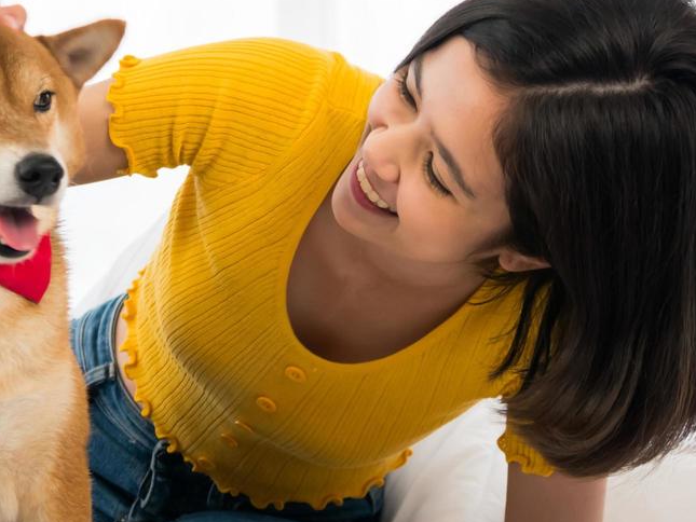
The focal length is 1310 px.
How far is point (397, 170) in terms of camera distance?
4.14 ft

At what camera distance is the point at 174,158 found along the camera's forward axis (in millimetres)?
1494

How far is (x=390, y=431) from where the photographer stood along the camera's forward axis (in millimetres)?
1523

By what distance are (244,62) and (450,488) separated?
0.61 metres

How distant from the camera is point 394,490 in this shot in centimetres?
181

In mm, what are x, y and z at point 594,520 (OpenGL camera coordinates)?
(269, -287, -1473)

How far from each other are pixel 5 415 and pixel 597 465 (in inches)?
23.2

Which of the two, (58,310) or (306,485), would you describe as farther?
(306,485)

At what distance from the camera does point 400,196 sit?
4.09ft

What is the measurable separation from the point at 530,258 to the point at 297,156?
28 centimetres

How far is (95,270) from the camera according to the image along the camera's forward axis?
3713 mm

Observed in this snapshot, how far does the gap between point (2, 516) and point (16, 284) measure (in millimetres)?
226

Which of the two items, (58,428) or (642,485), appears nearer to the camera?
(58,428)

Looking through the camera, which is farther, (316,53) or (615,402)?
(316,53)

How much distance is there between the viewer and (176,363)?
5.04ft

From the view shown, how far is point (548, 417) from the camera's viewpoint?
52.5 inches

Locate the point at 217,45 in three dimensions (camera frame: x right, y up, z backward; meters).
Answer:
(-0.15, 0.25, -1.53)

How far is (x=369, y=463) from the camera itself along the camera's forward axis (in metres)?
1.59

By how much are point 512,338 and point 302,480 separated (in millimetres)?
319

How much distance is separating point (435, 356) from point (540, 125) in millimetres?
347

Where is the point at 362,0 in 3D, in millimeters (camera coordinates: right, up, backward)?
(31, 666, -3420)
